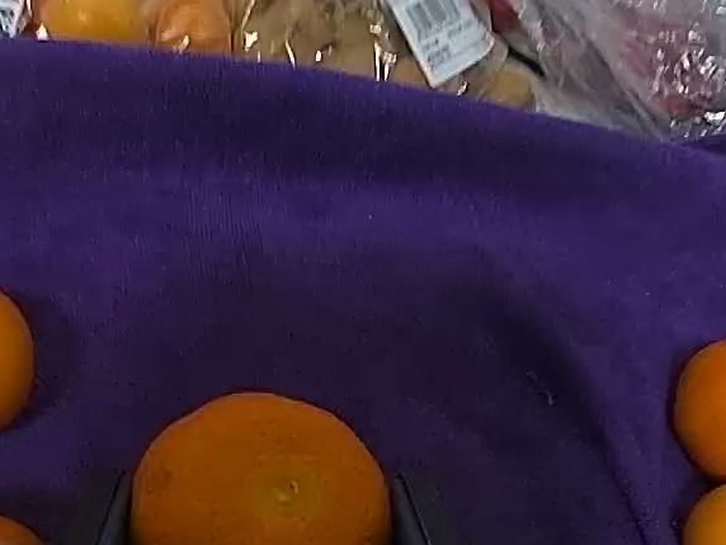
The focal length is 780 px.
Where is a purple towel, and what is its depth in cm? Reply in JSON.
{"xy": [495, 290], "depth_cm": 21.2}
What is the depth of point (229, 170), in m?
0.200
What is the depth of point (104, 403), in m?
0.160
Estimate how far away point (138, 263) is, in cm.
18.5
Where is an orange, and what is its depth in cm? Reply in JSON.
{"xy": [262, 531], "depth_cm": 10.3}
